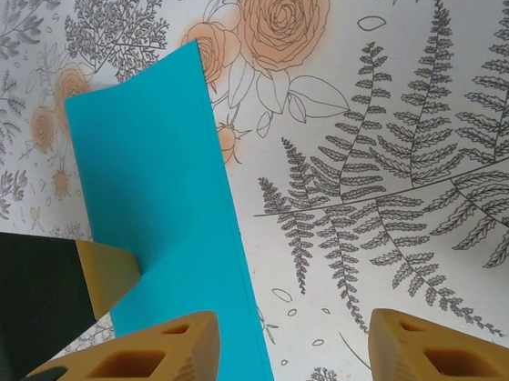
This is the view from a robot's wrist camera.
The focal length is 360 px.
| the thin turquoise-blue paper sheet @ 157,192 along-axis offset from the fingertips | 9cm. |
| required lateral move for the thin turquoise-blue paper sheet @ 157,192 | Left. |
